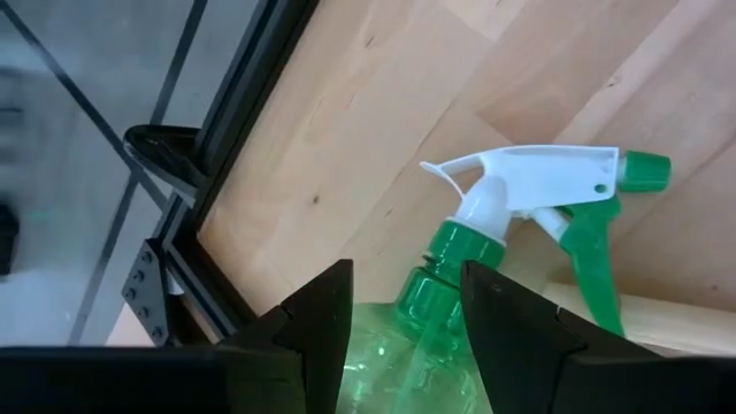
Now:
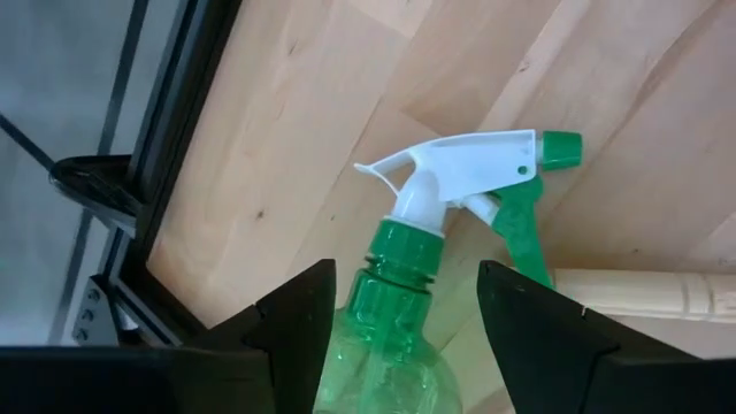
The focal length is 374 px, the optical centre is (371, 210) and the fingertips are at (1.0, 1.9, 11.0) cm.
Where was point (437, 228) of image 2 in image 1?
[500, 236]
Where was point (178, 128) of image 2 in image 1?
[247, 107]
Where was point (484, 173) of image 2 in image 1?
[558, 186]
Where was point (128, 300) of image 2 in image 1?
[177, 266]
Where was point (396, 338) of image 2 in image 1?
[444, 339]
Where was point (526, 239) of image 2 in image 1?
[594, 260]
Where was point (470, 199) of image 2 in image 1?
[539, 211]
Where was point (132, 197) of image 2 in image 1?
[196, 169]
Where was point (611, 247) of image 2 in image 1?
[686, 281]
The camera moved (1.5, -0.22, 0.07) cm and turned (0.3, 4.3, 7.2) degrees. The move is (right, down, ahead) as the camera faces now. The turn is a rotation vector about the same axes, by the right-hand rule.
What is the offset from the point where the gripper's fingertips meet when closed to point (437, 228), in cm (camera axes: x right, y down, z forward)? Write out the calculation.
In image 1: (500, 236)
Lens distortion: small
Without the rotation = (500, 236) rotated by (-0.3, -4.3, -7.2) degrees = (472, 223)
Shift in x = 472 - 437 = 35 px
Pixels from centre = 472 - 371 = 101 px
Depth = (focal length · move right - pixels from centre · move ahead) / shift = (374 · 1.5 - 101 · 0.07) / 35 = (561 - 7.07) / 35 = 553.93 / 35 = 15.8 cm
Right of the camera = (x - centre x) · depth / focal length = (437 - 371) · 15.8 / 374 = 2.8 cm
Down from the camera = (y - centre y) · depth / focal length = (228 - 210) · 15.8 / 374 = 0.8 cm
From the fingertips = (right, down, depth) - fingertips = (2.8, 0.8, 15.8) - (1.0, 1.9, 11.0) = (1.8, -1.1, 4.8) cm
If I closed now, would that point be between the fingertips? no
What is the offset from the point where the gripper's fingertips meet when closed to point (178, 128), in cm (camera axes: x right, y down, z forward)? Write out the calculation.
In image 1: (247, 107)
Lens distortion: small
Without the rotation = (247, 107) rotated by (-0.3, -4.3, -7.2) degrees = (203, 125)
Shift in x = 203 - 178 = 25 px
Pixels from centre = 203 - 371 = -168 px
Depth = (focal length · move right - pixels from centre · move ahead) / shift = (374 · 1.5 - (-168) · 0.07) / 25 = (561 - (-11.76)) / 25 = 572.76 / 25 = 22.9 cm
Right of the camera = (x - centre x) · depth / focal length = (178 - 371) · 22.9 / 374 = -11.8 cm
Down from the camera = (y - centre y) · depth / focal length = (128 - 210) · 22.9 / 374 = -5.0 cm
From the fingertips = (right, down, depth) - fingertips = (-11.8, -5.0, 22.9) - (1.0, 1.9, 11.0) = (-12.8, -6.9, 11.9) cm
If I closed now, would that point be between the fingertips? no
